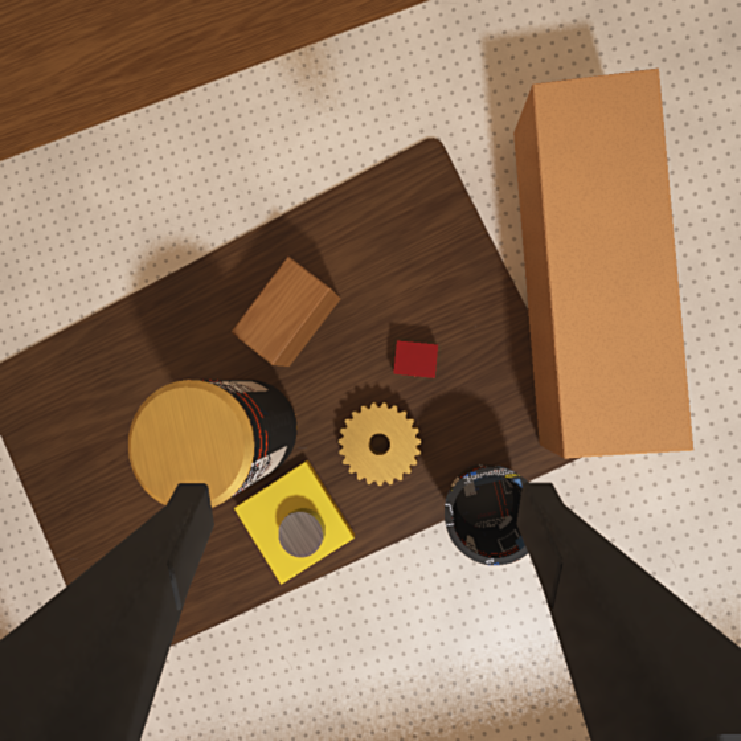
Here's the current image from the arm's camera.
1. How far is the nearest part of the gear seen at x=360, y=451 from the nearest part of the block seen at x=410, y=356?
22 mm
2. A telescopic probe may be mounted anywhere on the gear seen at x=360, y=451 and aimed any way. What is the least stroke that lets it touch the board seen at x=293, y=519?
25 mm
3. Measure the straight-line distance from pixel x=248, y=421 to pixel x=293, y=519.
117 mm
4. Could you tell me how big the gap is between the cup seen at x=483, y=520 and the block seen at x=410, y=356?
67 mm
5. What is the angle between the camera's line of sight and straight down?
6°
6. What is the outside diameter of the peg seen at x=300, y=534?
33 mm
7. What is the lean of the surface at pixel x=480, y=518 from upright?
90°
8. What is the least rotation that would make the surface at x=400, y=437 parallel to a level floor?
0°
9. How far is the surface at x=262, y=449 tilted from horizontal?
90°
